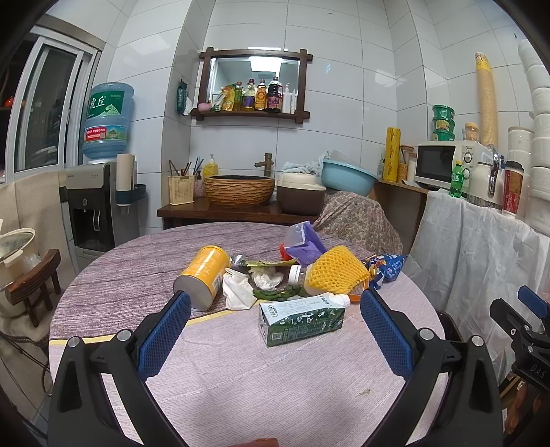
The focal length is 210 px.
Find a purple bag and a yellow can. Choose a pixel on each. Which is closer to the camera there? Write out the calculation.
Purple bag: pixel (304, 242), depth ~ 37.7 cm
Yellow can: pixel (202, 276), depth ~ 29.1 cm
Depths: 29.1 < 37.7
Answer: yellow can
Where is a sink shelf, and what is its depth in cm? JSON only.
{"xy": [237, 213], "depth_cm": 94.4}
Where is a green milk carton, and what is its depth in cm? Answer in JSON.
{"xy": [301, 321], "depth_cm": 24.8}
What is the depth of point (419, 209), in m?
1.030
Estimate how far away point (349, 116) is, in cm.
123.3
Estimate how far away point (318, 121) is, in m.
1.246
